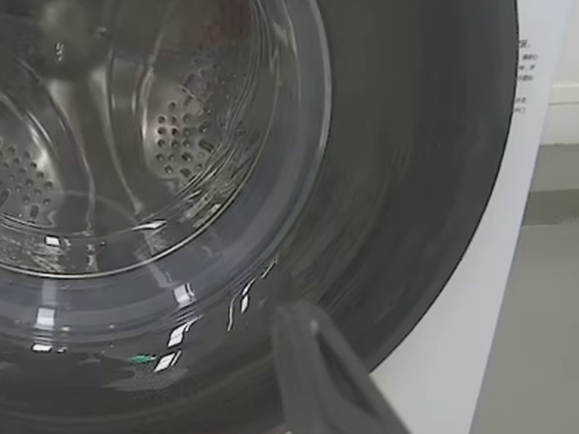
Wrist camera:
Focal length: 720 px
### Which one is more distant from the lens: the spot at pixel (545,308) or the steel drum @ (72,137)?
The spot at pixel (545,308).

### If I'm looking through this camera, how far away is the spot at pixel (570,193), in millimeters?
Roughly 1570 mm.

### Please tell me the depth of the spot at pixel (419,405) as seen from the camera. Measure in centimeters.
Roughly 57.6 cm.

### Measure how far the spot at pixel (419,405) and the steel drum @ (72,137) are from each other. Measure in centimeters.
Roughly 33.2 cm.

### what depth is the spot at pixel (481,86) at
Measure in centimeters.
Roughly 43.4 cm.

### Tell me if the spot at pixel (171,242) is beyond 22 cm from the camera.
Yep.

